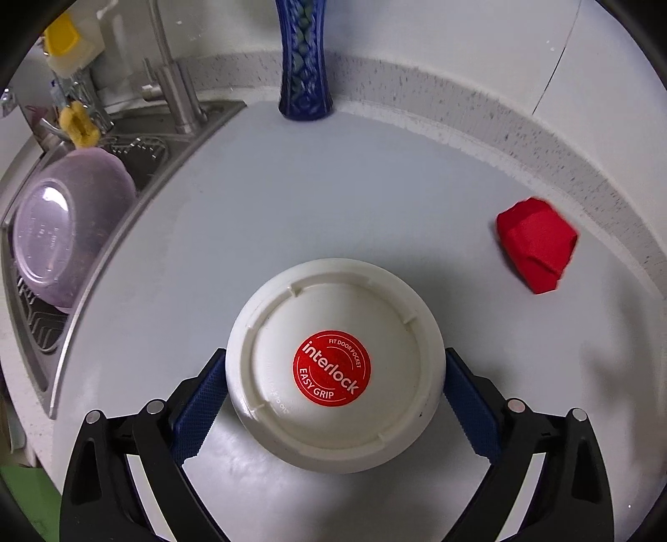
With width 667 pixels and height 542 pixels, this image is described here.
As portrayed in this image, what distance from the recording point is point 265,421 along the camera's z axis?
0.089 m

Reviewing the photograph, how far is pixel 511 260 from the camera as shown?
164mm

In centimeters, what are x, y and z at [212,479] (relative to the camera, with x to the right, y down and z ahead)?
(-7.1, 11.3, 10.2)

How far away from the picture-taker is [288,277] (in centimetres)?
10.7

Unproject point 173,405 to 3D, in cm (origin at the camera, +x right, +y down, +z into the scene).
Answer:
(-5.7, 4.3, 6.9)

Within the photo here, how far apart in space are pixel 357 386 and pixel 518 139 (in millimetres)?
284

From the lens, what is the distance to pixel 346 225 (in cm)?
16.9

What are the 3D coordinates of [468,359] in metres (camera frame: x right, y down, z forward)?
(0.080, 0.046, 0.135)

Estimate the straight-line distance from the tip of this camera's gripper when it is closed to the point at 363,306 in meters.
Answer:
0.036

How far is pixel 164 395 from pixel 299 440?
9.5 cm

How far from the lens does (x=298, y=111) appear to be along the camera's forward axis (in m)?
0.206

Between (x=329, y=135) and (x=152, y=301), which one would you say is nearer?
(x=152, y=301)

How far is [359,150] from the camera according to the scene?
201mm

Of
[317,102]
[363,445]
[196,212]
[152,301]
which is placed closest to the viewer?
[363,445]

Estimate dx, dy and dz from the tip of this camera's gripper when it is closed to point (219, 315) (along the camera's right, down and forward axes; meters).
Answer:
(-0.069, -0.015, 0.011)

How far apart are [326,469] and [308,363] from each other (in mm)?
46

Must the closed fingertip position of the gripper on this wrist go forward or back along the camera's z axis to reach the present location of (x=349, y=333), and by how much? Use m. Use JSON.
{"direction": "back", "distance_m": 0.026}

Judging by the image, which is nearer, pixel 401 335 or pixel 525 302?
pixel 401 335

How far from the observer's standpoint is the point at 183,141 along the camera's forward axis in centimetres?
21.3

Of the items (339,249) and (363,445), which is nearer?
(363,445)

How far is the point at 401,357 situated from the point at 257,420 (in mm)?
64

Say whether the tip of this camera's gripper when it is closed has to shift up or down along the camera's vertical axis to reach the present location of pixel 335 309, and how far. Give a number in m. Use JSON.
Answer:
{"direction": "up", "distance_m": 0.024}

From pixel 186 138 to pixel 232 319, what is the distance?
8.79 inches

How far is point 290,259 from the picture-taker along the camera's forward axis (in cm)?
15.7

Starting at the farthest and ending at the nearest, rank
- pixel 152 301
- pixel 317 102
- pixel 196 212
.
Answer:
1. pixel 317 102
2. pixel 196 212
3. pixel 152 301

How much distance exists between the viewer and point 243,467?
0.107 m

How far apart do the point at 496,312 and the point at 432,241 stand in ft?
0.219
